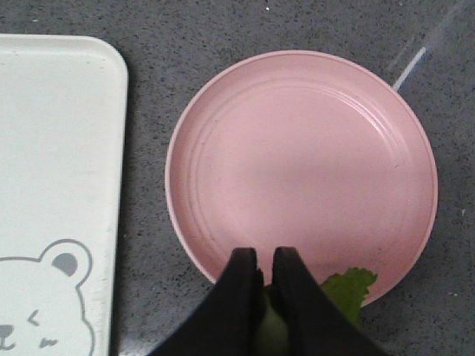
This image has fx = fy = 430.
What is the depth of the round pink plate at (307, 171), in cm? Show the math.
Actual size ≈ 19.9 cm
Edge pixels: (168, 152), (436, 190)
Size in pixels = √((436 − 168)² + (190 − 152)²) = 271 px
Depth = focal length × actual size ÷ size in pixels = 430 × 19.9 ÷ 271 = 31.6 cm
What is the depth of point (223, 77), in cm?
32.8
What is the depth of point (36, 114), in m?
0.325
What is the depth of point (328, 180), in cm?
33.8
